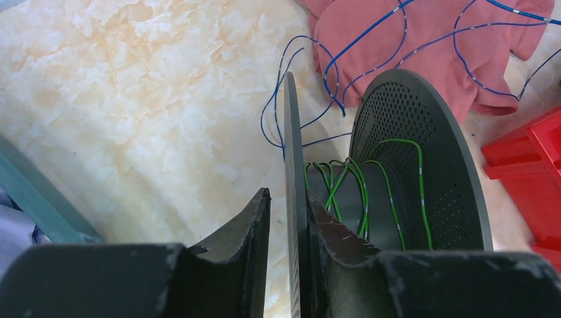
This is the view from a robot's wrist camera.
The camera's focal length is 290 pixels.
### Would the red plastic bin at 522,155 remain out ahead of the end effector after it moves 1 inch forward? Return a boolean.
true

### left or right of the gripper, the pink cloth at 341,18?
right

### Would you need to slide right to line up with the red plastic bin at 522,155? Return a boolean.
true

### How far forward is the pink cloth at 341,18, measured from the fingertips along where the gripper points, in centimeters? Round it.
19

